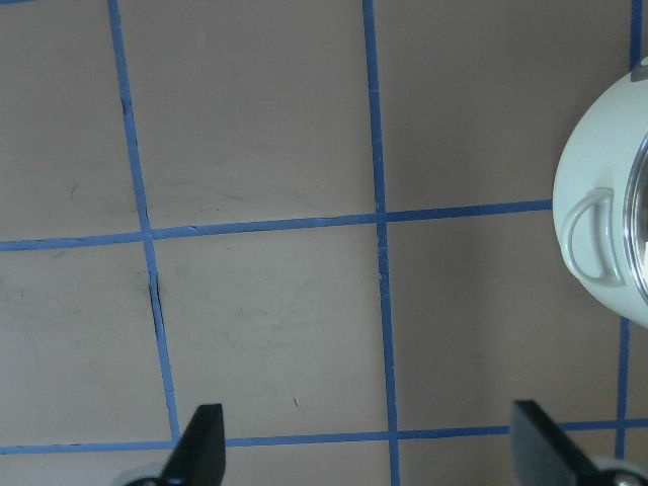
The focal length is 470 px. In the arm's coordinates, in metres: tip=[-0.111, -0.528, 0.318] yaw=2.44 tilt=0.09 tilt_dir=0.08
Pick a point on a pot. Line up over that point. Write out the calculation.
Pot: pixel (601, 174)
Spot straight below the gripper: (358, 249)
Gap right in the image ≈ 0.180 m
Gap up in the image ≈ 0.076 m
Image right, in the arm's axes = (cos(yaw), sin(yaw)) = (cos(2.44), sin(2.44)) = (-0.764, 0.645)
Image up, in the arm's axes = (-sin(yaw), cos(yaw)) = (-0.645, -0.764)
Move = gap right × image right + gap up × image up = 0.180 × (-0.764, 0.645) + 0.076 × (-0.645, -0.764) = (-0.187, 0.058) m
Goal = tip + move = (-0.111, -0.528) + (-0.187, 0.058) = (-0.298, -0.470) m
Length of the move = √((-0.187)² + 0.058²) = 0.196 m
Lined up before the move (within 0.02 m)? 0.196 ≥ 0.02, so no
